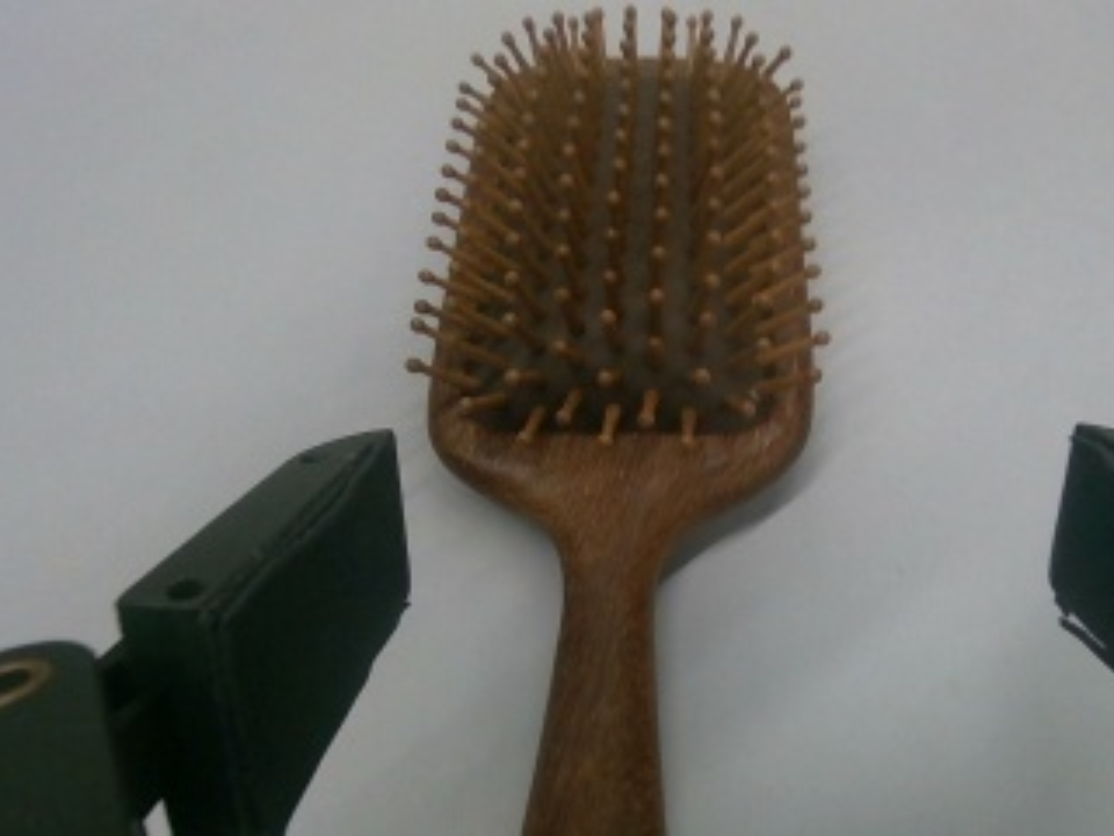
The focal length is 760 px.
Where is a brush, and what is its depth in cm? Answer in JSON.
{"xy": [621, 374], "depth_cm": 14.8}
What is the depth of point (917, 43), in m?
0.228
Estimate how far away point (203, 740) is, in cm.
6.2
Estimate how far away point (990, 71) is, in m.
0.221
